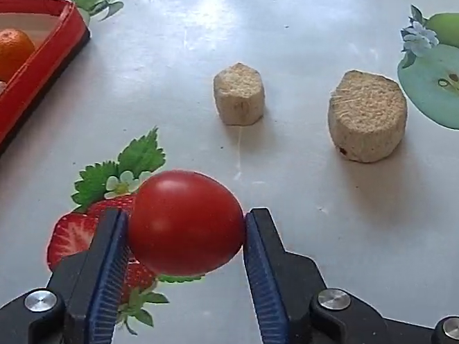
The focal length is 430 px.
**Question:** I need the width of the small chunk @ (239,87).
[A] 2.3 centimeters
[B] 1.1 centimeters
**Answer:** A

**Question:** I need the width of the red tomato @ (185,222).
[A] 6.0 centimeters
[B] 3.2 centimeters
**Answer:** B

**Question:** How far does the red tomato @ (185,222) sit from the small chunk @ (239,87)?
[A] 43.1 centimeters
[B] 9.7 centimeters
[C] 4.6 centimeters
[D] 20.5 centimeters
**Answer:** B

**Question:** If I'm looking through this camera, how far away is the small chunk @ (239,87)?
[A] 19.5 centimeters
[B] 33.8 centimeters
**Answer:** A

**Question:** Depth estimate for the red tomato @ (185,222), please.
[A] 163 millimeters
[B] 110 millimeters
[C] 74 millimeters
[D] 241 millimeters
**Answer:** B

